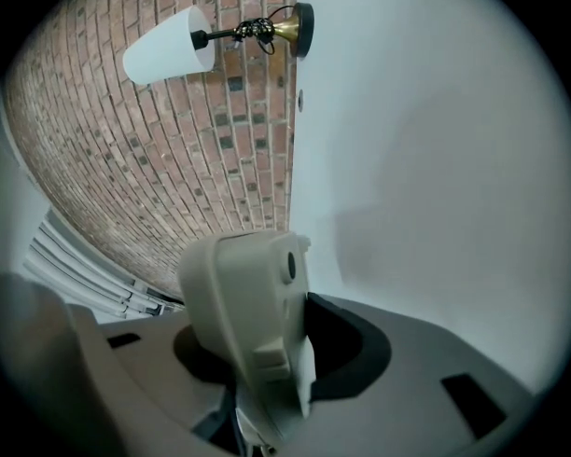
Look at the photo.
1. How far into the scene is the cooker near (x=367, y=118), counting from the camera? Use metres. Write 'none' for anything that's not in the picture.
none
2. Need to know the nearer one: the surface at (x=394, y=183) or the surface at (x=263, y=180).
The surface at (x=394, y=183), by the look of it.
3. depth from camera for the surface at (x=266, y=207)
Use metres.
Around 0.657m.
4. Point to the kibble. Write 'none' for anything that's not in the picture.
none
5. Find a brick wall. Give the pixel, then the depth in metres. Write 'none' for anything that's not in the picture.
(x=160, y=176), 0.436m
